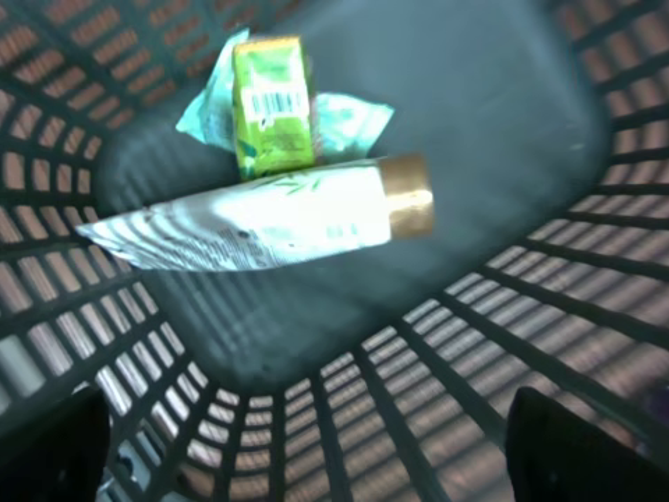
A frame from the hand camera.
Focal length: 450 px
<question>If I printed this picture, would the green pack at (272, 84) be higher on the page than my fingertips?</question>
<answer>yes</answer>
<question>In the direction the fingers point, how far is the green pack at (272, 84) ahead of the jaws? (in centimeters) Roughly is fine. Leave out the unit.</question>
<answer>21</answer>
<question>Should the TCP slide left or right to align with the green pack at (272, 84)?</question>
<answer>left</answer>
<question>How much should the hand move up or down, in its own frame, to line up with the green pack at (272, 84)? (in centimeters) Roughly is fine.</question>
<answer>4 up</answer>
